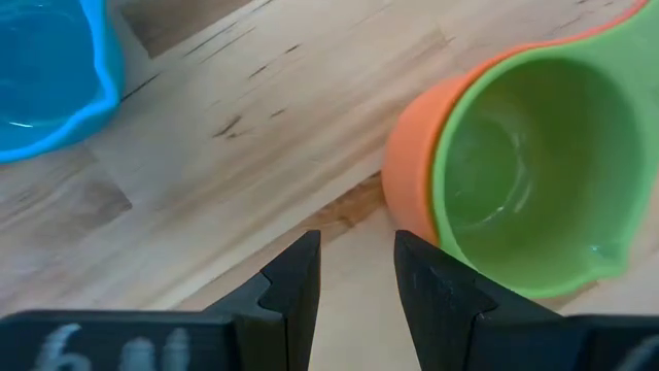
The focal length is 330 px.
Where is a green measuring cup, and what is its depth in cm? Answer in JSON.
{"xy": [548, 155], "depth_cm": 14.1}
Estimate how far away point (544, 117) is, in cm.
13.5
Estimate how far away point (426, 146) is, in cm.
10.0
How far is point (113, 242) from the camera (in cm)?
13.7
